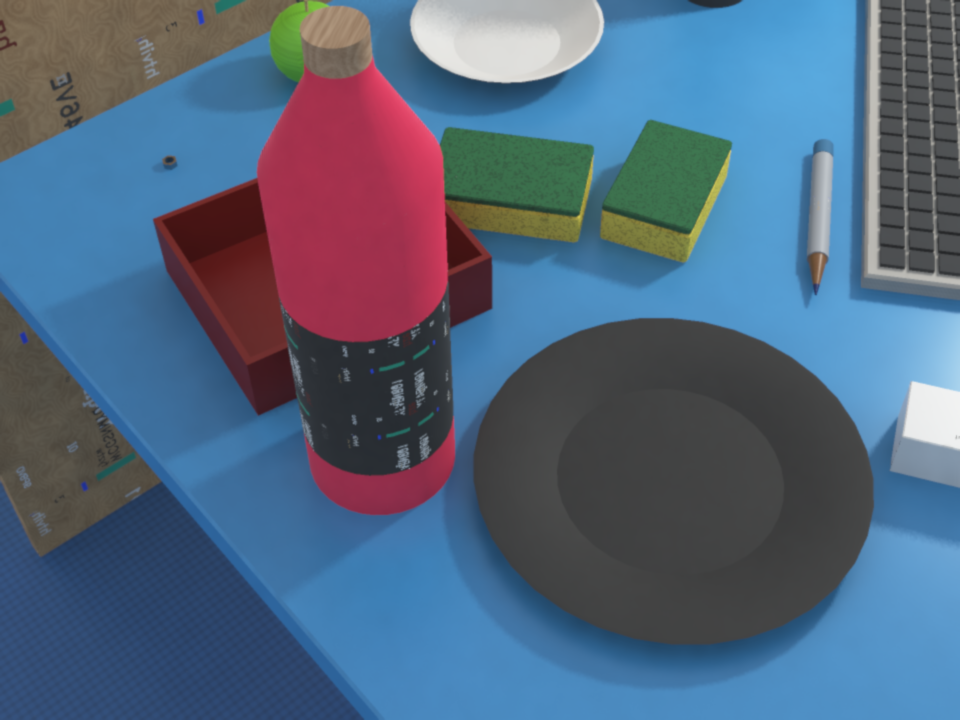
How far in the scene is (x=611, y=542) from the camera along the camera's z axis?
77.9 cm

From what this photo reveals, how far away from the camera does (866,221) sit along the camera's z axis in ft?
3.052

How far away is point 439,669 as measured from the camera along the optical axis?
0.734m

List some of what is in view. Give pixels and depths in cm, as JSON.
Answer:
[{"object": "marker", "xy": [820, 210], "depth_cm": 93.6}]

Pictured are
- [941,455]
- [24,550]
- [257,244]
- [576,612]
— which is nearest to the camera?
[576,612]

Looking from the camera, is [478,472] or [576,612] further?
[478,472]

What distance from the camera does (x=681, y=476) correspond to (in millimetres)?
808

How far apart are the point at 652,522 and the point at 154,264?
38.4cm

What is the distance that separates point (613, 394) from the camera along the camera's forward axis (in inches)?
33.34

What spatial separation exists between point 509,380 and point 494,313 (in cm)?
7.1

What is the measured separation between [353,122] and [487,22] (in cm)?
52.1

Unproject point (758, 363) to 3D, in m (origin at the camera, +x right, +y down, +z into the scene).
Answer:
(0.173, 0.002, 0.851)

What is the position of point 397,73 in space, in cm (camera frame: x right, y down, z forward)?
(-6.4, -22.1, 105.8)

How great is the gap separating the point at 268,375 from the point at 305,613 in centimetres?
15.1

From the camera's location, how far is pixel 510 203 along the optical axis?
0.920 meters

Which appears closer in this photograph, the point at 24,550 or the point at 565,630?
the point at 565,630

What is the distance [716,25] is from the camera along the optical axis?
109.3 cm

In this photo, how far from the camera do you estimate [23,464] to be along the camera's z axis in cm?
151.4
